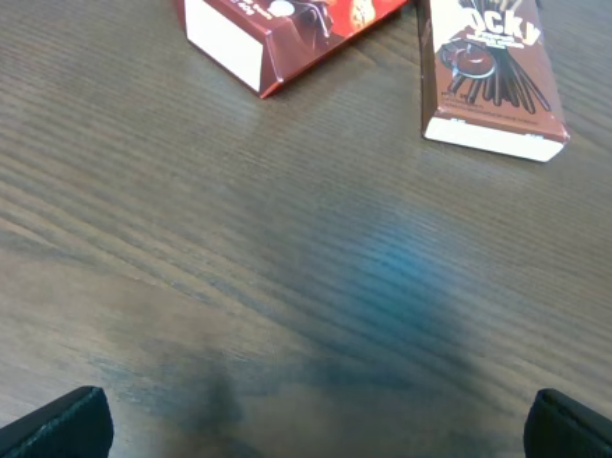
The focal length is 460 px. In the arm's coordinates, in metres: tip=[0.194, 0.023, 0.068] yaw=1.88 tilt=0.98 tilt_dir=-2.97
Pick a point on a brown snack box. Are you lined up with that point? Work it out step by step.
Brown snack box: pixel (489, 105)
Where the gripper would land, going straight down: (266, 451)
Error right in the picture: about 0.104 m
Error up in the picture: about 0.169 m
Picture right, in the arm's axes = (cos(yaw), sin(yaw)) = (cos(1.88), sin(1.88)) = (-0.304, 0.953)
Picture up, in the arm's axes = (-sin(yaw), cos(yaw)) = (-0.953, -0.304)
Move = error right * picture right + error up * picture up = 0.104 * (-0.304, 0.953) + 0.169 * (-0.953, -0.304) = (-0.193, 0.048) m
Target = tip + move = (0.194, 0.023) + (-0.193, 0.048) = (0.001, 0.071) m
Distance to move = sqrt((-0.193)^2 + 0.048^2) = 0.199 m
Lined up (within 0.02 m)? 0.199 >= 0.02, so no
